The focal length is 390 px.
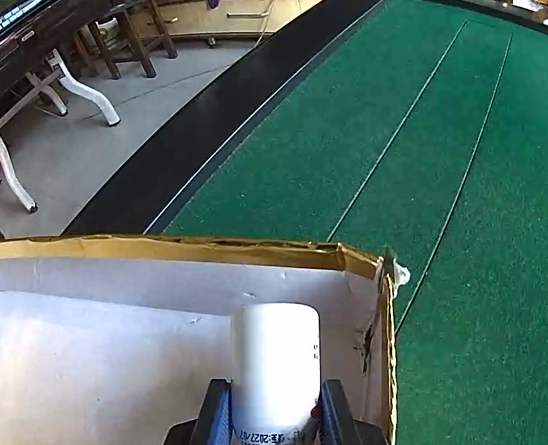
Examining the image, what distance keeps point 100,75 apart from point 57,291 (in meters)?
2.339

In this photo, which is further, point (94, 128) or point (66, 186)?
point (94, 128)

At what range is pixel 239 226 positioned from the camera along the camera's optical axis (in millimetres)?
197

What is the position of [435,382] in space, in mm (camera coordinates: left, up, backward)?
(-63, -59, -134)

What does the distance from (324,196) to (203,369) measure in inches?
4.11

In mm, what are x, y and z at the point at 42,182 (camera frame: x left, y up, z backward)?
(1030, 222, -1560)

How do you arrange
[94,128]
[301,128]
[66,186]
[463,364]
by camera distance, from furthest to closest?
[94,128]
[66,186]
[301,128]
[463,364]

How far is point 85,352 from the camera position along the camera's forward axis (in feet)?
0.505

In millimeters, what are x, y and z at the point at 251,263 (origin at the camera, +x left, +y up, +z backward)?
(8, -14, -131)

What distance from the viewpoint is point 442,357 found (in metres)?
0.139

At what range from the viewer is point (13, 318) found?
16.9 centimetres

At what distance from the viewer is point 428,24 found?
31.6 cm

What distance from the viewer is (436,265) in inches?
6.51

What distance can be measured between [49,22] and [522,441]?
4.949ft

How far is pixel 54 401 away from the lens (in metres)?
0.142

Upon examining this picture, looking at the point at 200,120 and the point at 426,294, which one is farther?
the point at 200,120

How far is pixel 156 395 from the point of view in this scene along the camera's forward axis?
139 mm

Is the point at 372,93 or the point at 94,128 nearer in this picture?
the point at 372,93

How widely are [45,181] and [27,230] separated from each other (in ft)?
0.886

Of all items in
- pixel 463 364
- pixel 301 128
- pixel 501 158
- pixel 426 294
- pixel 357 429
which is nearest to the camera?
pixel 357 429

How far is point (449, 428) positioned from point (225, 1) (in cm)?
200.2

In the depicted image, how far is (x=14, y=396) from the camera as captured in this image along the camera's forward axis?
0.475 feet

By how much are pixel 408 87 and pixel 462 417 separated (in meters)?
0.212
